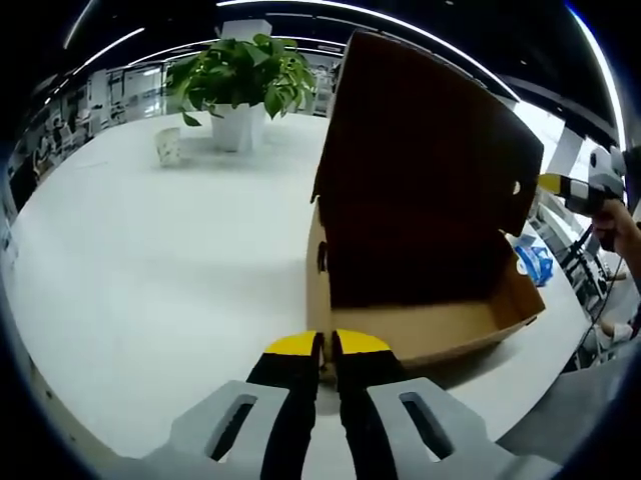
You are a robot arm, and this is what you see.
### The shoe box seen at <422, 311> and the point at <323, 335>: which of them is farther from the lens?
the shoe box seen at <422, 311>

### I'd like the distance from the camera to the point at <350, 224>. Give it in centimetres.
21.1 cm

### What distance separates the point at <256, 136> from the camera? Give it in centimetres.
47.5 cm

